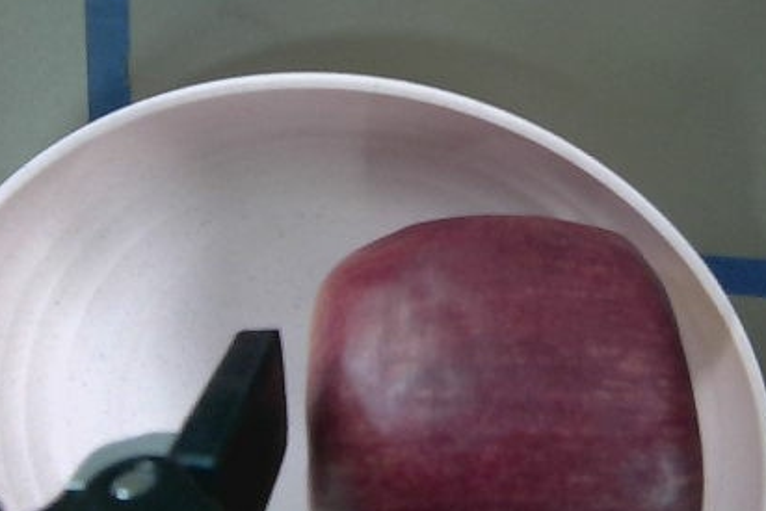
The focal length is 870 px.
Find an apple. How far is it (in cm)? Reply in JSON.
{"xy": [504, 435], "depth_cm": 13.3}
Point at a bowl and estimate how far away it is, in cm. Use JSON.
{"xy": [186, 222], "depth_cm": 20.2}
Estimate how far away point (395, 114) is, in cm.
18.0
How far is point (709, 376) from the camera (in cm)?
19.4
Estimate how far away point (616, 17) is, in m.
0.195
